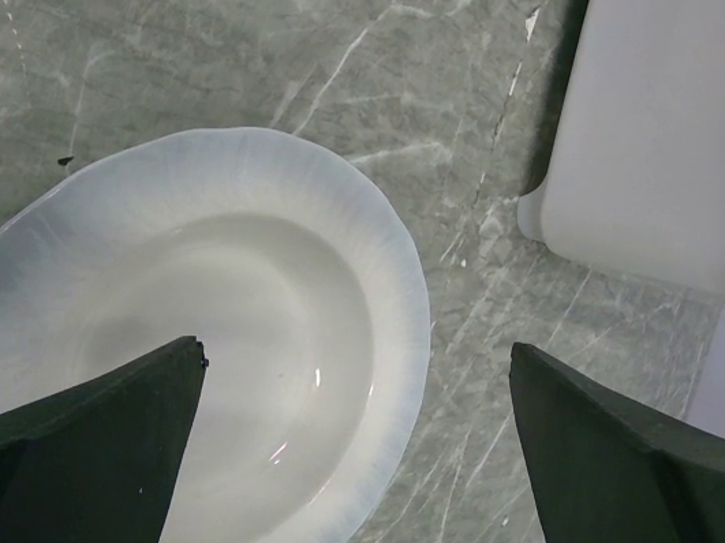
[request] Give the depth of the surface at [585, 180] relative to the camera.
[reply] ~32.6 centimeters
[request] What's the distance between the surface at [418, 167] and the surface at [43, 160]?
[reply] ~18.5 centimeters
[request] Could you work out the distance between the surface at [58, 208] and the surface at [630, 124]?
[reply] ~29.7 centimeters
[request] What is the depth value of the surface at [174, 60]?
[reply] ~21.0 centimeters
